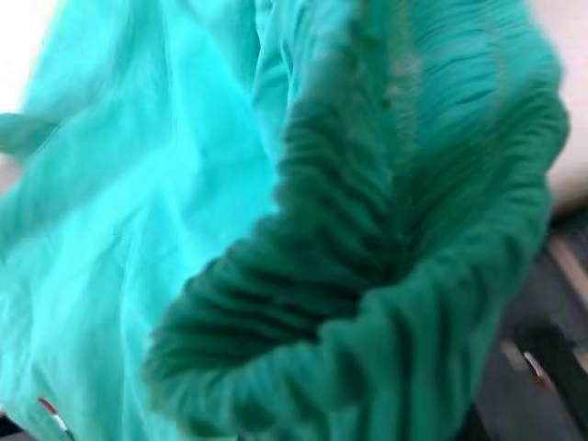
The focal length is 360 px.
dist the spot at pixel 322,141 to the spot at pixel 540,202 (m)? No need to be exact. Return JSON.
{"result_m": 0.05}
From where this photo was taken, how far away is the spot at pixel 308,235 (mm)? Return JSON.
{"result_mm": 74}
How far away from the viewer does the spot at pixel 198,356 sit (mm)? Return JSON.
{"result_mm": 65}
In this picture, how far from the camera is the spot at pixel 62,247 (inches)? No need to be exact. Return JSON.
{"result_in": 8}
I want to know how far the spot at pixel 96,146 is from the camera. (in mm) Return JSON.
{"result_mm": 208}
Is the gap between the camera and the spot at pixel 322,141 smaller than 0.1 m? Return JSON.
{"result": true}
